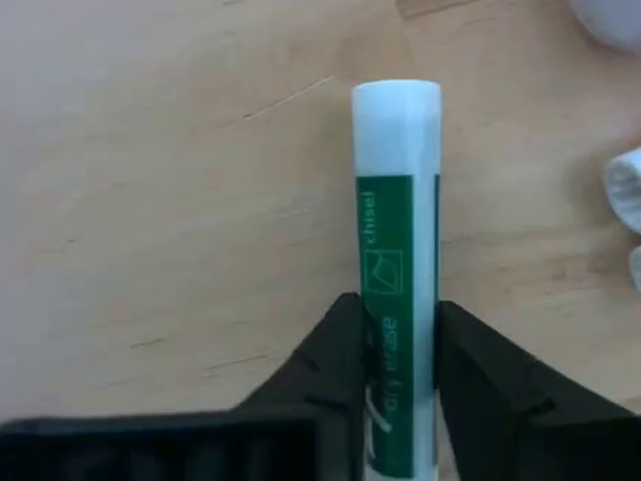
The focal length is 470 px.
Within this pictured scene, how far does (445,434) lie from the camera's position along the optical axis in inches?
4.47

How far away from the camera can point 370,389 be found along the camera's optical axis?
9.8 cm

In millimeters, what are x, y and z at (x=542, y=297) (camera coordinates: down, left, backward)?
(14, -54, -109)

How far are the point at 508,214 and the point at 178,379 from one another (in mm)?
87

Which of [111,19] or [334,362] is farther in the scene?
[111,19]

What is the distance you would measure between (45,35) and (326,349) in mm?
89

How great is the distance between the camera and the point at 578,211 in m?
0.105

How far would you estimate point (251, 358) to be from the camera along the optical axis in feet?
0.369

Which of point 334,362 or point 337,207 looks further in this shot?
point 337,207

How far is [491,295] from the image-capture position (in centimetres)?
10.9

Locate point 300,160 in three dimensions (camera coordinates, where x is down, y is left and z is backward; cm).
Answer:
(-1.8, 0.4, -10.5)

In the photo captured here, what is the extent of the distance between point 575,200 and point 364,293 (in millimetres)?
56

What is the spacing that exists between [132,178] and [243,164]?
0.025m

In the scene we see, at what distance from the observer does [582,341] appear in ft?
0.361

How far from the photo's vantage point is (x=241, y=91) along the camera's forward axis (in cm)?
10.3

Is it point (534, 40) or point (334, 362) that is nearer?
point (334, 362)

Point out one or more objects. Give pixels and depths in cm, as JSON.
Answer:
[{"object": "green-labelled white marker", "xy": [397, 263], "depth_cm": 9.1}]

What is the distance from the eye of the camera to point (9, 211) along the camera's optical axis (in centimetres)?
10.9
